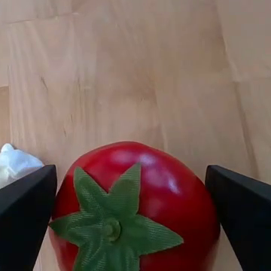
By how much, and which way, is the garlic bulb at (4, 170) off to the side of the gripper, in centimetres? Just the number. Count right as positive.
-6

Give me the range from the camera to the garlic bulb at (4, 170). Answer in centimetres. Just the number.
11

